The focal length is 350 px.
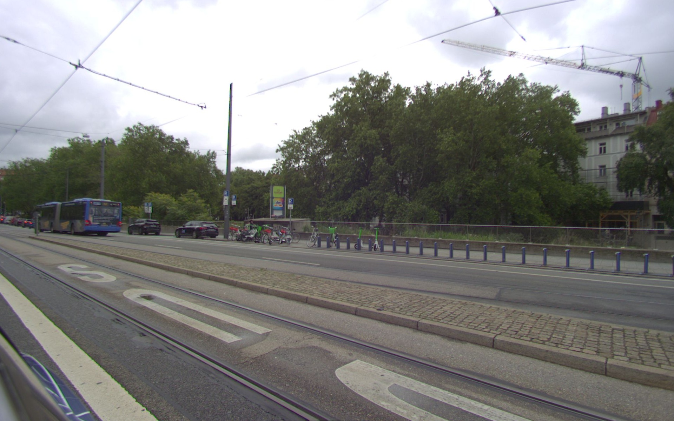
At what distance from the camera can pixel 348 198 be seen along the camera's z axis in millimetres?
55739

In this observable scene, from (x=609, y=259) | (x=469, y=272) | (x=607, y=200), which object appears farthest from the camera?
(x=607, y=200)

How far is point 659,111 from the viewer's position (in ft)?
140

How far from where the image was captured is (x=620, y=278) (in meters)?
10.0

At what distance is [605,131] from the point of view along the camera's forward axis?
53.7 m

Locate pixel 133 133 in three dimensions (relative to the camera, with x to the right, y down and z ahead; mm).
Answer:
(-35235, -13017, 62233)

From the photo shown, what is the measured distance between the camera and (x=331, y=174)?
55.4m

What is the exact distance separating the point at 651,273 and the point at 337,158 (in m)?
42.6

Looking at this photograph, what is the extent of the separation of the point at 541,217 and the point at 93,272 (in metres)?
42.2

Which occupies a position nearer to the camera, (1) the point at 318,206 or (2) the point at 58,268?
(2) the point at 58,268

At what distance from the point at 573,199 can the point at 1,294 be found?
5040 cm

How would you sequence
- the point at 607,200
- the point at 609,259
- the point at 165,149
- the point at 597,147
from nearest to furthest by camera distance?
the point at 609,259, the point at 607,200, the point at 597,147, the point at 165,149

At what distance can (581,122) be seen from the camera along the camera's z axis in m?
56.0

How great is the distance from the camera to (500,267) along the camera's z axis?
475 inches

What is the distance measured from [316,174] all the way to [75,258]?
54.1 m

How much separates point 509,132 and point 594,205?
14.5m

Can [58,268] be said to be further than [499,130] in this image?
No

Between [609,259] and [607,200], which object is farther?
[607,200]

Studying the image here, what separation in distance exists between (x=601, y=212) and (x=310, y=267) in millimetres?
57207

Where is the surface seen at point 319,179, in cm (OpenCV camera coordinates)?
(-243, -570, 6958)

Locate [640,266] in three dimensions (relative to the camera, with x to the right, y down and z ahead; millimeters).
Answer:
(10924, 1986, 12411)

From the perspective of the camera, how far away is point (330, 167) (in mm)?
49169

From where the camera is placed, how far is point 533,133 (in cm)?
4240
